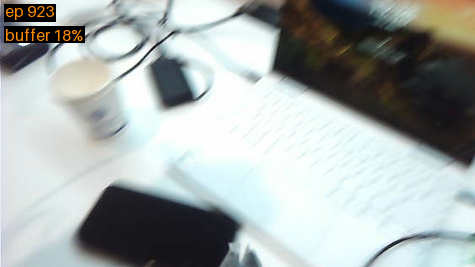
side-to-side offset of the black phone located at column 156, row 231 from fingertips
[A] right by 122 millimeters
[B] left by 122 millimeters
[B] left by 122 millimeters
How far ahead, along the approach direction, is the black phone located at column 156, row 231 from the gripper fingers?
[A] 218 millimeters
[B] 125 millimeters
[A] 218 millimeters
